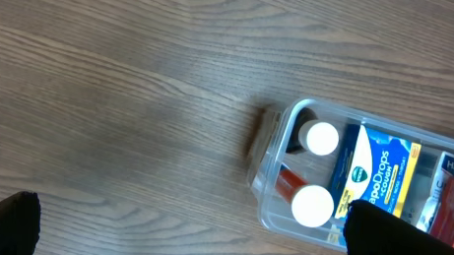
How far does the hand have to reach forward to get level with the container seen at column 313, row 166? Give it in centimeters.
~25.1 centimeters
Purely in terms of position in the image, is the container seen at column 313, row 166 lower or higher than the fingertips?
higher
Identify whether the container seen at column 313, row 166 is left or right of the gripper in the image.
right
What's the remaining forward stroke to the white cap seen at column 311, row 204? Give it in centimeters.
~12.2 centimeters
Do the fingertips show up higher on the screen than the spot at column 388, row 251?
yes
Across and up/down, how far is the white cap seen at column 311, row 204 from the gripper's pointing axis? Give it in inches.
right 3.8 inches, then down 4.7 inches
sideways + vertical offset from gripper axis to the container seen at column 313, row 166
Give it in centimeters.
right 15.3 centimeters, then down 18.3 centimeters
